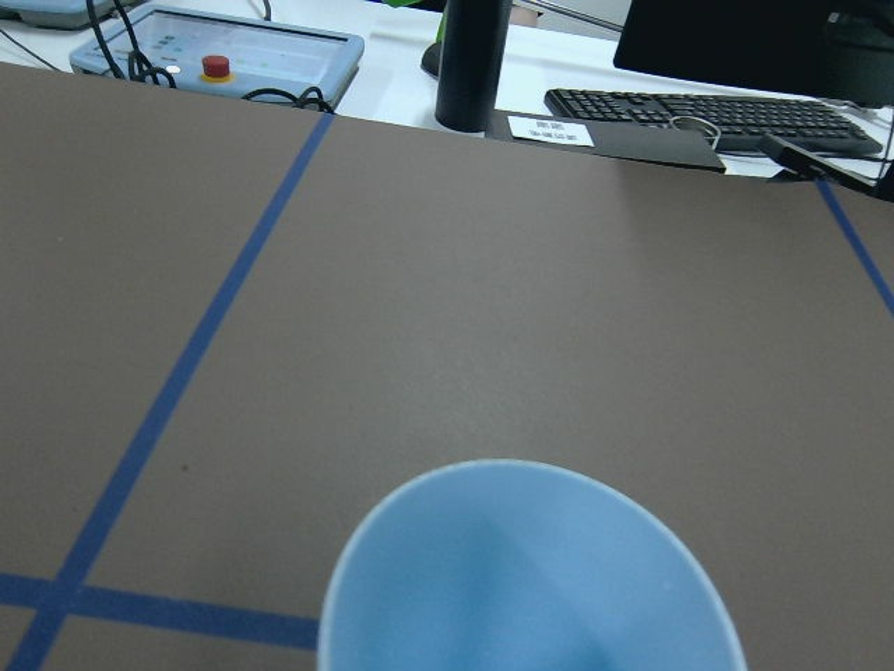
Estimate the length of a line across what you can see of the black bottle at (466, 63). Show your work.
True size ≈ 6.7 cm
Opposite edges: (440, 60), (500, 67)
Size in pixels = sqrt((500 - 440)^2 + (67 - 60)^2) = 60 px
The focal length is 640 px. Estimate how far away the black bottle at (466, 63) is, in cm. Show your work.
Distance = focal length * true size / size in pixels = 640 * 6.7 / 60 = 71.5 cm
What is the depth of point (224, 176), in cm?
42.9
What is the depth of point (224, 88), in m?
0.685
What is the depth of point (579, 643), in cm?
17.9
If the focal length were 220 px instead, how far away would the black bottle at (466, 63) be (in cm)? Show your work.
Distance = focal length * true size / size in pixels = 220 * 6.7 / 60 = 24.6 cm
